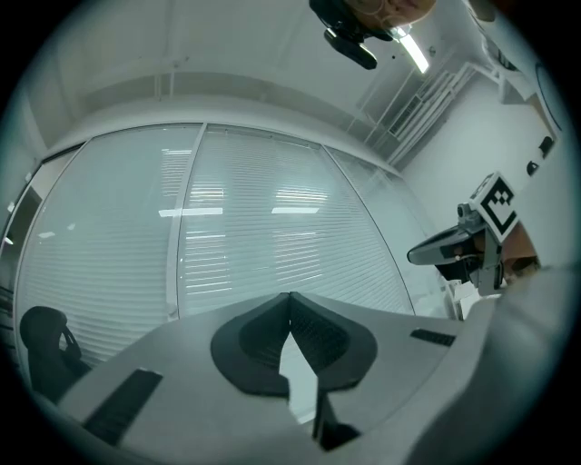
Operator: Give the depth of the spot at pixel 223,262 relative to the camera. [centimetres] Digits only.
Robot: 43.1
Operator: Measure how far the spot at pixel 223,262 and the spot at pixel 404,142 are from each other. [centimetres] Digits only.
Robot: 349.2
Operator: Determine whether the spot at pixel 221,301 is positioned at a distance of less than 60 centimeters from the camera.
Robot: yes
